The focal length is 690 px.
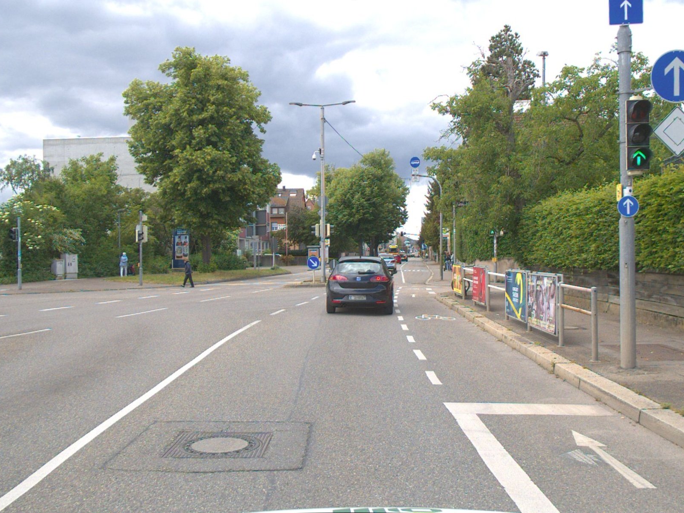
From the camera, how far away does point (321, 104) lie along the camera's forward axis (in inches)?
1400

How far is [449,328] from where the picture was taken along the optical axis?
14.5 metres

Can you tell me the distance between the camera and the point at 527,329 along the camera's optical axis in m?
13.0

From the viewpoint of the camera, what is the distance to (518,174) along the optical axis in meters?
23.1

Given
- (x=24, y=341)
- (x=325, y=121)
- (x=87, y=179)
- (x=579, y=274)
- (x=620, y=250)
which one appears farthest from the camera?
(x=87, y=179)

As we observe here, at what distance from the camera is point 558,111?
67.9 ft

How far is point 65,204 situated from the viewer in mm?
43170

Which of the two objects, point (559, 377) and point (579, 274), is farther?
point (579, 274)

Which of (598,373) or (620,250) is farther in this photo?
(620,250)

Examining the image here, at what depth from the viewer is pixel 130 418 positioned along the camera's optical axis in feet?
21.0

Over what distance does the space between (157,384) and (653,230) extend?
920 cm

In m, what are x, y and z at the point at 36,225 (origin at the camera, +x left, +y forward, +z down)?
(16.24, 36.98, -1.59)

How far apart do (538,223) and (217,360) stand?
12882 millimetres

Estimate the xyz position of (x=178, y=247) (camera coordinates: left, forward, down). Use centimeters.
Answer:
(1312, 5560, -71)

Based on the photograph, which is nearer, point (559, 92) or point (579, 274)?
point (579, 274)

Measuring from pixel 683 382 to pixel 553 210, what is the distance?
11605 millimetres

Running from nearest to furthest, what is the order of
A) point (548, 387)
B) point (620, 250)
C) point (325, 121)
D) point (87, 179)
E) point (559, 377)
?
point (548, 387), point (559, 377), point (620, 250), point (325, 121), point (87, 179)

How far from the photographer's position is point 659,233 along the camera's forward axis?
12.3 metres

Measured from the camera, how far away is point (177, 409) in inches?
267

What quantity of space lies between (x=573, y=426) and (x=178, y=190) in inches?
1778

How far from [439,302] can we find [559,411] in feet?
48.9

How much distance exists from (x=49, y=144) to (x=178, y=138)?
2790 centimetres

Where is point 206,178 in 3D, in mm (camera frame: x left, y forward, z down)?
(8769, 44912, -4805)
